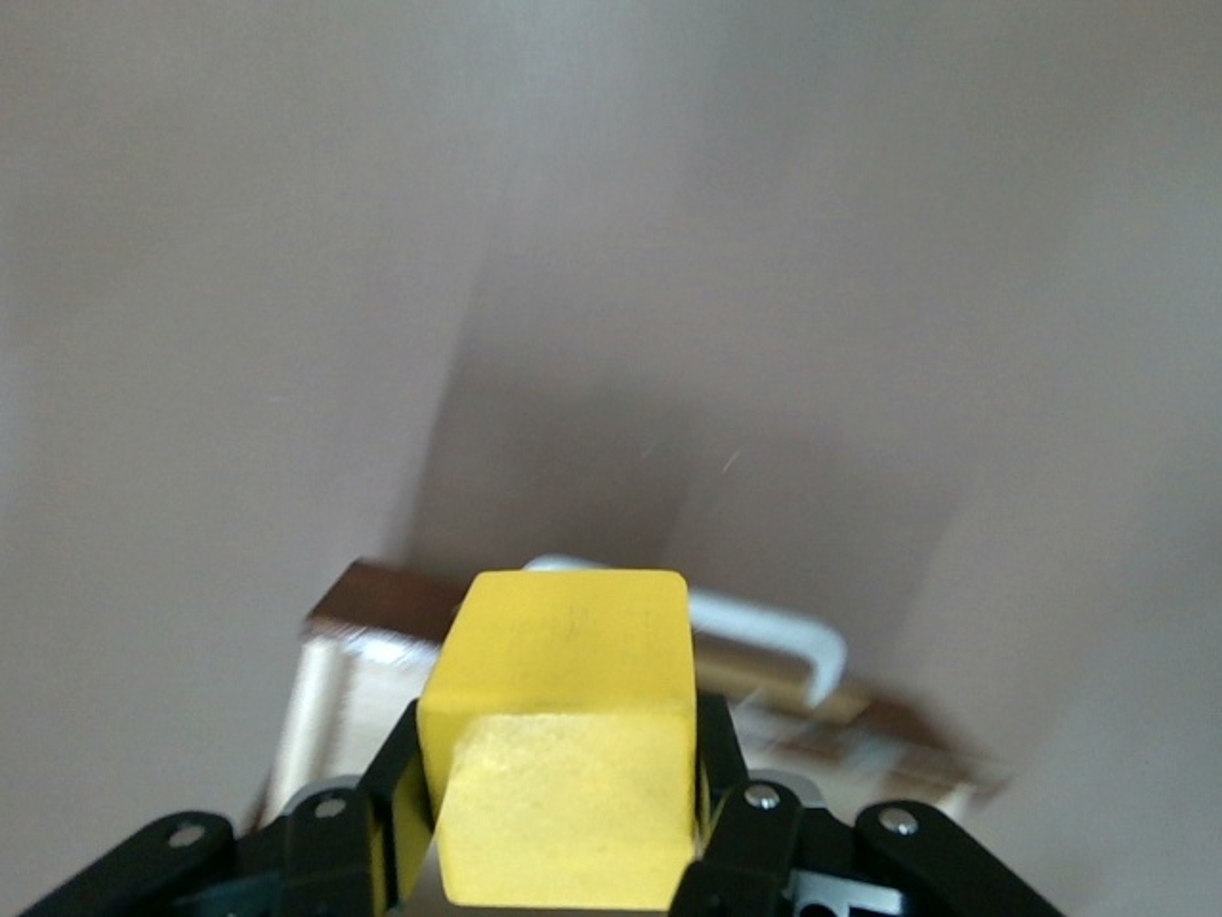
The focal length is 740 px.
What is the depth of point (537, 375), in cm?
46.4
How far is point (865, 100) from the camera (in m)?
0.434
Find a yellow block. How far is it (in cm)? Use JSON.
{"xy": [558, 702], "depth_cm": 13.1}
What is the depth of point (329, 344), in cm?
45.1
